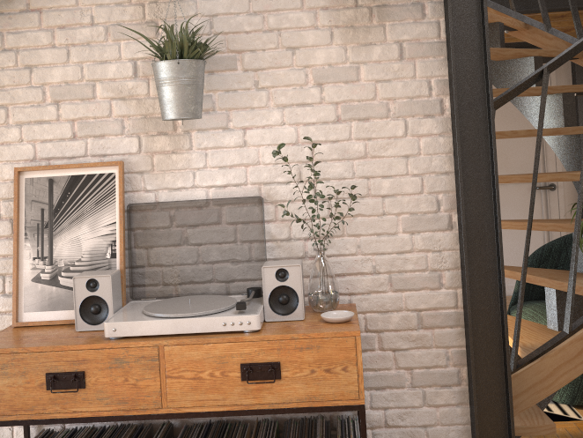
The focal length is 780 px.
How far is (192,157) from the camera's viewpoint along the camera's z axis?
2.92 metres

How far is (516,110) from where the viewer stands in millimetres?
7480

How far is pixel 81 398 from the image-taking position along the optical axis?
255 cm

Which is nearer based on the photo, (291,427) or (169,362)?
(169,362)

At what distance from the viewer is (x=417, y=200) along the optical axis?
290 centimetres

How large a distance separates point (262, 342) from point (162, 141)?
0.89 metres

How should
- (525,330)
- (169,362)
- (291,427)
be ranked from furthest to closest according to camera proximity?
(525,330)
(291,427)
(169,362)

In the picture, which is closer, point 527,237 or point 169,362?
point 169,362

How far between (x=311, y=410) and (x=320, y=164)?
887 mm

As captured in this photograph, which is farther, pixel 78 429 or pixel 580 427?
pixel 580 427

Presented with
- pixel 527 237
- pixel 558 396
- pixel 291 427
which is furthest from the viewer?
pixel 558 396

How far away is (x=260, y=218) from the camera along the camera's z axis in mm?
2918

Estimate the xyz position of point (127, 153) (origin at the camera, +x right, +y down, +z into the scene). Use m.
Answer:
(-0.62, -0.25, 2.93)

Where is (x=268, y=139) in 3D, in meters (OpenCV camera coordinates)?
(-0.09, -0.30, 2.90)

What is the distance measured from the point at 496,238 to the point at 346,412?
851 millimetres

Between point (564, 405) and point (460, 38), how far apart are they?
2.61m

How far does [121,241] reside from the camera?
9.37 feet

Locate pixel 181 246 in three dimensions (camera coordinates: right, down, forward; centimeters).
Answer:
(-41, 10, 293)

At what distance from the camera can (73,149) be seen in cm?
294

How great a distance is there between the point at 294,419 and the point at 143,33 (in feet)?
5.08

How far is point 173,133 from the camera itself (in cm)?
292

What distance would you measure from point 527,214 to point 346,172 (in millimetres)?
5106

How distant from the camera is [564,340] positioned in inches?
122
